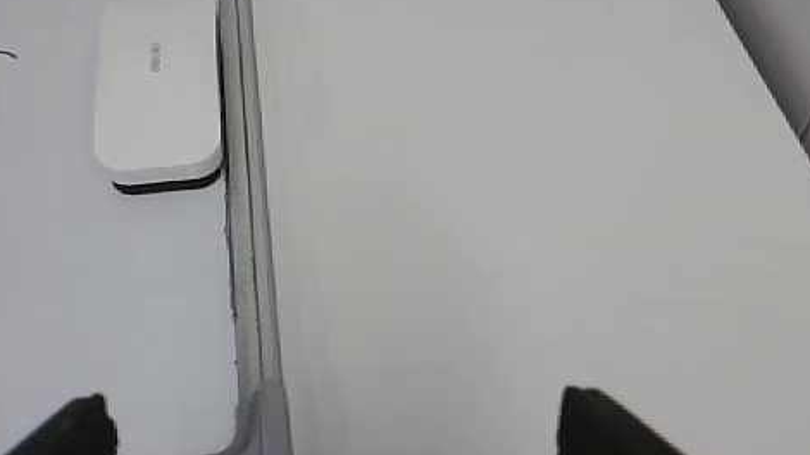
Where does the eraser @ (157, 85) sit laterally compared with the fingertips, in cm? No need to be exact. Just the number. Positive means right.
-8
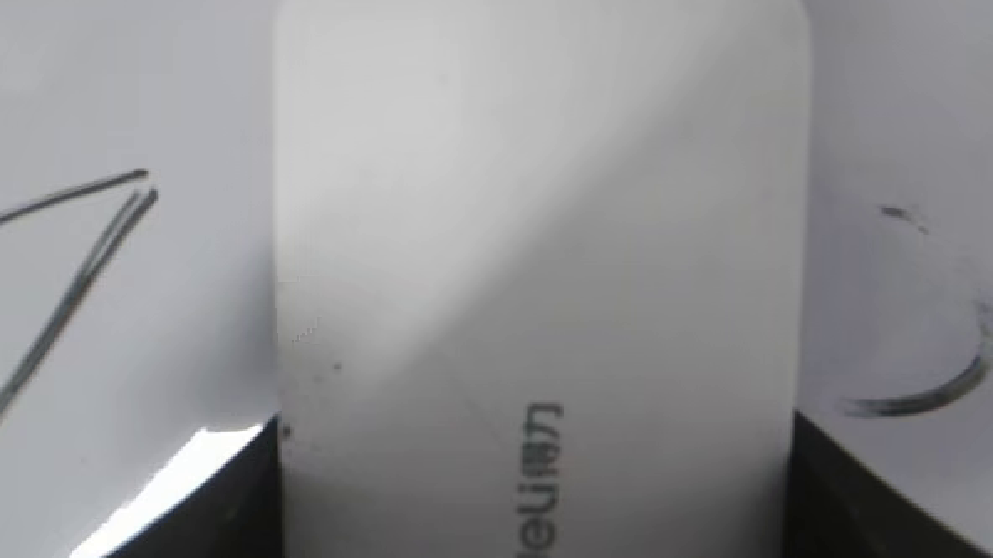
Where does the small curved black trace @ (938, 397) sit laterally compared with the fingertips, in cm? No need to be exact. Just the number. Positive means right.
7
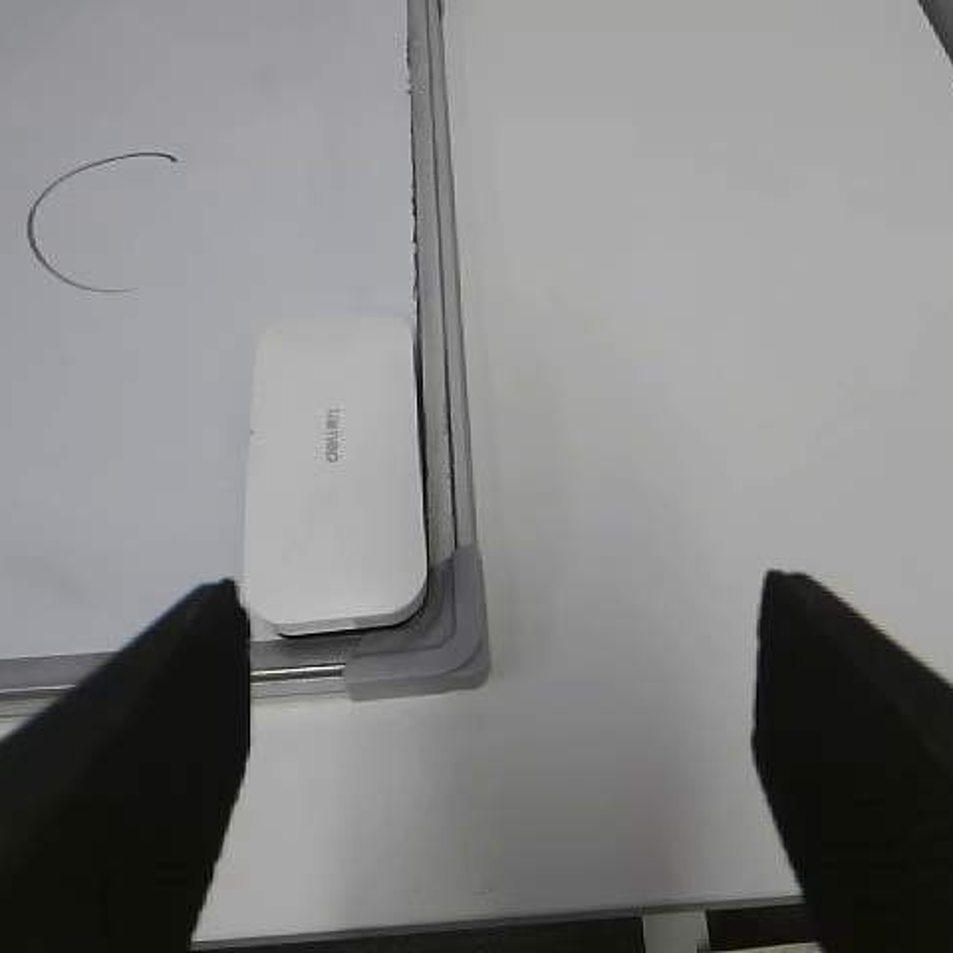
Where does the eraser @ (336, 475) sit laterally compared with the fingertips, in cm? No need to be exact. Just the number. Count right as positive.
-5
